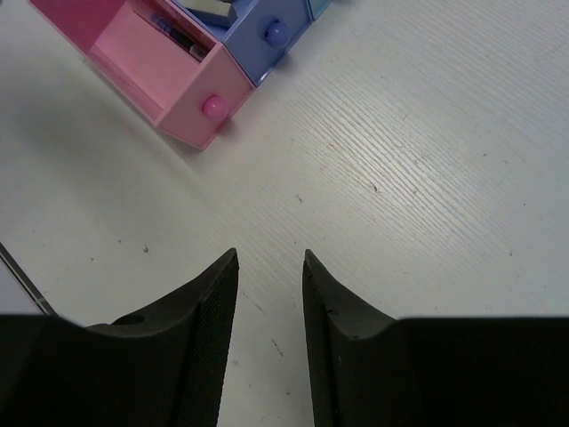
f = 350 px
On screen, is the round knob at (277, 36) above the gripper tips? Yes
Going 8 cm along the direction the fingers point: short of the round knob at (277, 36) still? Yes
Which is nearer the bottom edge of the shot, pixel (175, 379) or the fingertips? Pixel (175, 379)
